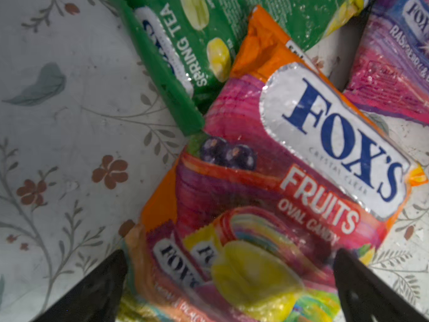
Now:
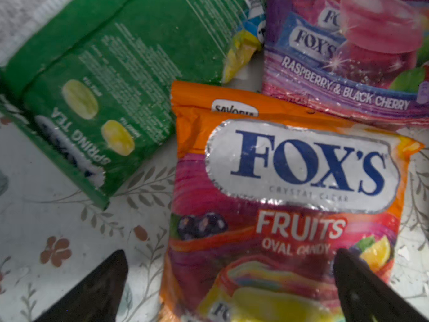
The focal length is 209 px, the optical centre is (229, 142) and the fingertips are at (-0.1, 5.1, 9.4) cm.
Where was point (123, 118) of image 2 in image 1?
[230, 40]
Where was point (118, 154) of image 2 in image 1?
[215, 79]
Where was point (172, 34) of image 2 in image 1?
out of view
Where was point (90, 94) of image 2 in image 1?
[203, 2]
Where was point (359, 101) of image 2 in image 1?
out of view
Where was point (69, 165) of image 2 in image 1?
[166, 76]
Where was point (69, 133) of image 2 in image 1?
[175, 39]
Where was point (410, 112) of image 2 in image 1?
out of view
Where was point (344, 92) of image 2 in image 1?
[428, 77]
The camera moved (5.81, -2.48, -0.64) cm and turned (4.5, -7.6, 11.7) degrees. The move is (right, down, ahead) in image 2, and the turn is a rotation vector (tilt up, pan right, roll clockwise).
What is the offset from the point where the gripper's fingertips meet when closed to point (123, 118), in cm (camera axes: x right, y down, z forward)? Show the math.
Match in image 1: (230, 40)
Lens distortion: small
Without the rotation = (230, 40) rotated by (-4.5, 7.6, -11.7) degrees = (239, 58)
Parallax in x = 239 - 123 = 116 px
Pixels from centre = 239 - 229 = 10 px
Depth = (focal length × move right - pixels from centre × move ahead) / parallax = (209 × 5.81 - 10 × (-0.64)) / 116 = (1214.29 - (-6.4)) / 116 = 1220.69 / 116 = 10.5 cm
Right of the camera = (x - centre x) × depth / focal length = (123 - 229) × 10.5 / 209 = -5.3 cm
Down from the camera = (y - centre y) × depth / focal length = (118 - 142) × 10.5 / 209 = -1.2 cm
Offset = (right, down, depth) - fingertips = (-5.3, -1.2, 10.5) - (-0.1, 5.1, 9.4) = (-5.2, -6.3, 1.1) cm
Between the fingers? no
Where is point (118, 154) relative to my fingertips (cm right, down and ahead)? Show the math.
Match in image 1: (215, 79)
Lens distortion: small
Without the rotation = (215, 79) rotated by (-4.5, 7.6, -11.7) degrees = (232, 98)
Parallax in x = 232 - 118 = 114 px
Pixels from centre = 232 - 229 = 3 px
Depth = (focal length × move right - pixels from centre × move ahead) / parallax = (209 × 5.81 - 3 × (-0.64)) / 114 = (1214.29 - (-1.92)) / 114 = 1216.21 / 114 = 10.7 cm
Right of the camera = (x - centre x) × depth / focal length = (118 - 229) × 10.7 / 209 = -5.7 cm
Down from the camera = (y - centre y) × depth / focal length = (154 - 142) × 10.7 / 209 = 0.6 cm
Offset = (right, down, depth) - fingertips = (-5.7, 0.6, 10.7) - (-0.1, 5.1, 9.4) = (-5.6, -4.5, 1.3) cm
Between the fingers? no
